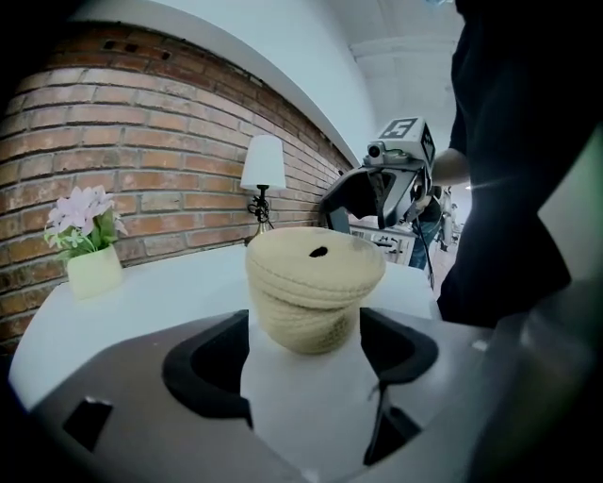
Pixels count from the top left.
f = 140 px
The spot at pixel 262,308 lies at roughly 12 cm from the camera.
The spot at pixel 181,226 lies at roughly 35 cm from the camera.
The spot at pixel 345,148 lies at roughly 103 cm from the camera.
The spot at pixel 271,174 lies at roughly 42 cm from the camera.
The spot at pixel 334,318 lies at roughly 11 cm from the camera.
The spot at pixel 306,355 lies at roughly 13 cm from the camera.
